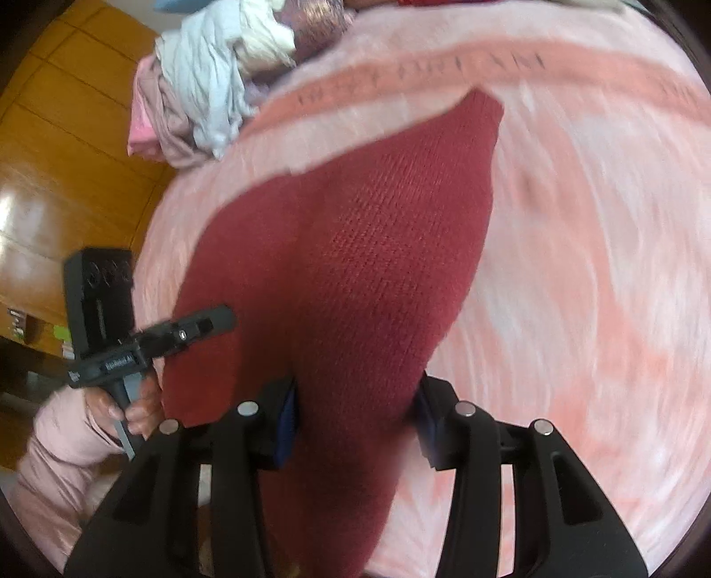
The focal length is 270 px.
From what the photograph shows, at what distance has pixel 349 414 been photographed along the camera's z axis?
8.4 cm

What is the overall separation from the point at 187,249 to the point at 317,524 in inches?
19.39

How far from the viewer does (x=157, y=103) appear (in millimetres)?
435

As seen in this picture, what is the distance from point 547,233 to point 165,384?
0.316 meters

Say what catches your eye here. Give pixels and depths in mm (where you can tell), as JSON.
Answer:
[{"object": "blanket", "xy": [599, 244]}, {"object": "garment", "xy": [355, 248], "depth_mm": 100}]

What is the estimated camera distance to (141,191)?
52.55 inches

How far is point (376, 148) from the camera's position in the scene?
0.416 feet

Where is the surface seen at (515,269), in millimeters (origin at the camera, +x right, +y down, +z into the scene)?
(104, -14, 157)

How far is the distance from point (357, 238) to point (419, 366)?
0.171ft

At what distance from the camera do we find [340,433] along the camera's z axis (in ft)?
0.274

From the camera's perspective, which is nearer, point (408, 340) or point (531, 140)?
point (408, 340)

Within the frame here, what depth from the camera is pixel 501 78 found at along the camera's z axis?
7.93 inches

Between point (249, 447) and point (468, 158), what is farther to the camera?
point (468, 158)

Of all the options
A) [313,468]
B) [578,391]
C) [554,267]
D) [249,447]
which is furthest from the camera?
[554,267]

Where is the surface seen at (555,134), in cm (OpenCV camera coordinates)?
(17.2, -13.5, 15.8)

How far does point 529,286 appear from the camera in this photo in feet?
0.487

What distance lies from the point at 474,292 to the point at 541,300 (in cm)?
4.6

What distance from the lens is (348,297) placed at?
9.3 cm
